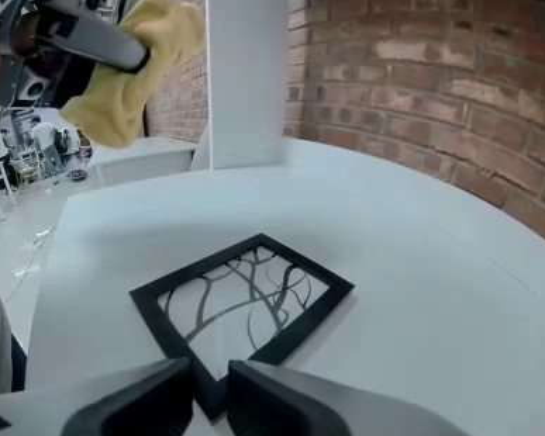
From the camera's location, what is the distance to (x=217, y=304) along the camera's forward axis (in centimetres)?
15.0

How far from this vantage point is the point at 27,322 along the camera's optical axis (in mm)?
646

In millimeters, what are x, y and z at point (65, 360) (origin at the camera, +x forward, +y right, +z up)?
(78, -135, -95)

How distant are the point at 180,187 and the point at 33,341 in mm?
358

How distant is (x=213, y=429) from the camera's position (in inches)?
2.95

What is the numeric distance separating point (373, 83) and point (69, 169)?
458.1 cm

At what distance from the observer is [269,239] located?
0.809 feet

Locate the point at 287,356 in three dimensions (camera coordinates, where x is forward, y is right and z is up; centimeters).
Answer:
(12.1, 1.4, -8.7)

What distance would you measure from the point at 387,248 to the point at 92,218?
42.7cm

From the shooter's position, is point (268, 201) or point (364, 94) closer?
point (268, 201)

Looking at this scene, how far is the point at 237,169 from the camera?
1.834 ft

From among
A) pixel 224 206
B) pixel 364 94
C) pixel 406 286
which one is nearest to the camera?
pixel 406 286

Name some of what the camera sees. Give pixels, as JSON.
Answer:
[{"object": "red brick wall", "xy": [438, 42]}]

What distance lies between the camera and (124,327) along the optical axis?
116mm

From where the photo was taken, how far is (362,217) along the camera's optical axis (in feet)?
1.142

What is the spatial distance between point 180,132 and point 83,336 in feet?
5.218

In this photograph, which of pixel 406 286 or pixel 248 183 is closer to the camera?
pixel 406 286

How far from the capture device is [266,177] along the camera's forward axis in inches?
19.60
